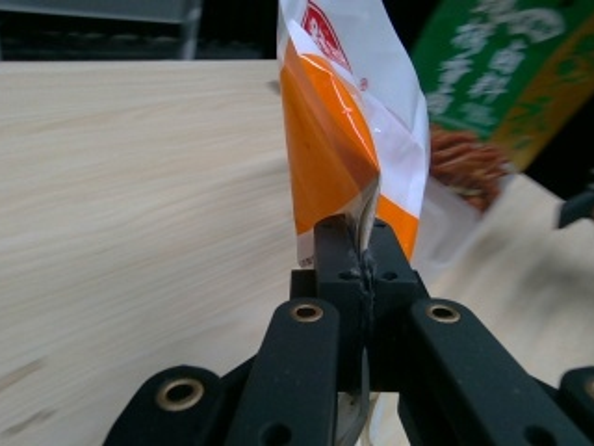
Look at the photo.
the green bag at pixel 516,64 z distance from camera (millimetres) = 298
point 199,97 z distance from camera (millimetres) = 454
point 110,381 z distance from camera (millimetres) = 207
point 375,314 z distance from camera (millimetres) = 80
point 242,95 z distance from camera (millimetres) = 490
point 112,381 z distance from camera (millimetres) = 207
